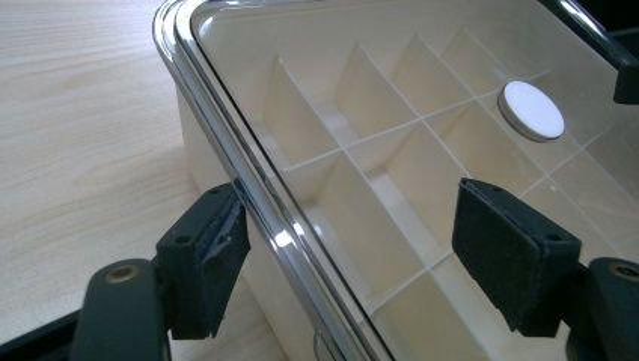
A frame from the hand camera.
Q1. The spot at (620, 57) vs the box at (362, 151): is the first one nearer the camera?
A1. No.

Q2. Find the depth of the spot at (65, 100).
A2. Approx. 17 cm.

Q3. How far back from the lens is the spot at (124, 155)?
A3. Approx. 17 cm.

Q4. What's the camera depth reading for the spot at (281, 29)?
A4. Approx. 16 cm.

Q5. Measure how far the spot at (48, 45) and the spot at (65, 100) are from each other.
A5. Approx. 4 cm.

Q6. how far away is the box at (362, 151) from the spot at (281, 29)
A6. Approx. 7 cm.

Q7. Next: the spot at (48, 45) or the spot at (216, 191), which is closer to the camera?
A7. The spot at (216, 191).

